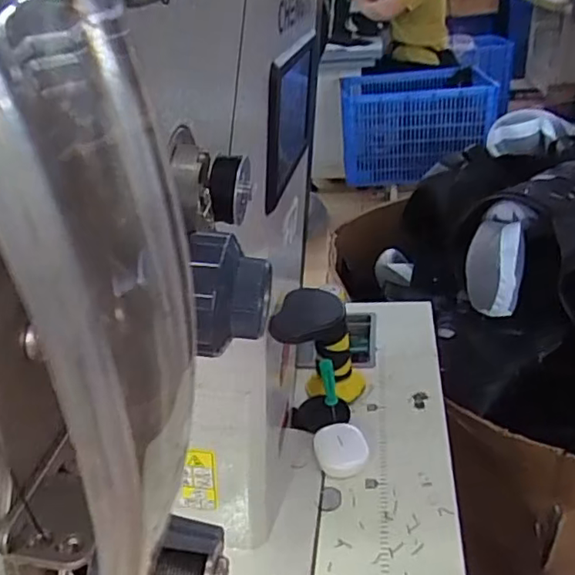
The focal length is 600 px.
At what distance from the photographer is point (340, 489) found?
522 millimetres

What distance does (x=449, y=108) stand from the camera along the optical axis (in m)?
2.539

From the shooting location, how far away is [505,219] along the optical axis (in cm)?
74.9

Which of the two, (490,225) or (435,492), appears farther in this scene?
(490,225)

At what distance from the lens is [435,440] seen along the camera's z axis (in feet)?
1.837

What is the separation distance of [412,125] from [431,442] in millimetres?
2254

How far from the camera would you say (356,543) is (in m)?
0.473

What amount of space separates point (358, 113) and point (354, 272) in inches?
66.74

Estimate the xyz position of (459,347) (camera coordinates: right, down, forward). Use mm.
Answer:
(219, 76, 761)

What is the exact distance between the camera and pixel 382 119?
103.11 inches

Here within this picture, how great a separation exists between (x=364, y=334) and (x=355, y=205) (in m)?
2.248

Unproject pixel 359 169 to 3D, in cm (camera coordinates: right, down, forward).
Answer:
(33.1, -54.0, 274.8)

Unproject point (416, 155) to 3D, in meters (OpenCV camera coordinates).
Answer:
(0.578, -0.592, 2.675)

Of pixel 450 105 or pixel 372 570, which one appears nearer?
pixel 372 570

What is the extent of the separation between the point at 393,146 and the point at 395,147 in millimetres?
13

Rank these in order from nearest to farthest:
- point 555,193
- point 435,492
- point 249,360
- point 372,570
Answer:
point 249,360
point 372,570
point 435,492
point 555,193

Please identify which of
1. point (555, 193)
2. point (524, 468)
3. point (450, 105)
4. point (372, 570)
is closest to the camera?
point (372, 570)

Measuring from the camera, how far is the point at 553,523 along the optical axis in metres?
0.647

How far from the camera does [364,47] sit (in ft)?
8.927

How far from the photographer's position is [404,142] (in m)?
2.650

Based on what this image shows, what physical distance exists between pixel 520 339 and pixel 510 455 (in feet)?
0.531

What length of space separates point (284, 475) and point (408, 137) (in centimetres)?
231.7

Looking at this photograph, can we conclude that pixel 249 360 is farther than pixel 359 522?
No
